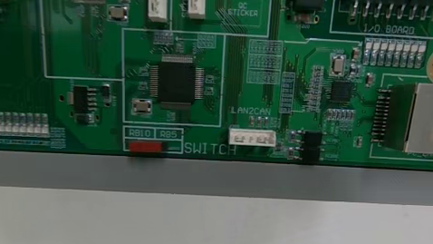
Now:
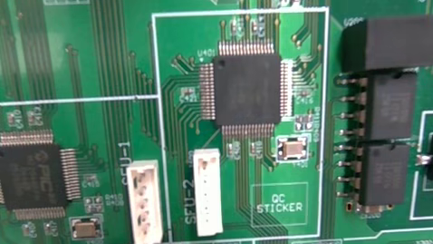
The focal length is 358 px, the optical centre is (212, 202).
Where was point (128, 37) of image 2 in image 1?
out of view
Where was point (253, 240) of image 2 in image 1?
[224, 35]
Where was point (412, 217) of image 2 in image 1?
[331, 30]
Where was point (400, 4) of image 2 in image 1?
out of view
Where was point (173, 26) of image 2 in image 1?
out of view
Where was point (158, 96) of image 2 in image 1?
out of view
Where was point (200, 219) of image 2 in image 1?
[190, 3]
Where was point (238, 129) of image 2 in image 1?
out of view
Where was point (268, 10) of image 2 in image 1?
out of view
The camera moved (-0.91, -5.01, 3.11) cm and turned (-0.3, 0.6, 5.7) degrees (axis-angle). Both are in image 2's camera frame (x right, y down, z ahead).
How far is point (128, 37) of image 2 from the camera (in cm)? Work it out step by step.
Match in image 1: out of view, so can't triangulate
Depth ≈ 5.0 cm
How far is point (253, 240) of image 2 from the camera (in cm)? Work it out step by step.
Match in image 1: (224, 35)
Lens distortion: small
With the camera's turn undone = (224, 35) rotated by (0.3, -0.6, -5.7) degrees = (204, 33)
Parallax in y = 33 - 240 = -207 px
Pixels from centre = 33 - 202 = -169 px
Depth = (focal length · move down - pixels from centre · move ahead) / parallax = (358 · (-5.01) - (-169) · 3.11) / (-207) = (-1793.58 - (-525.59)) / (-207) = -1267.99 / (-207) = 6.1 cm
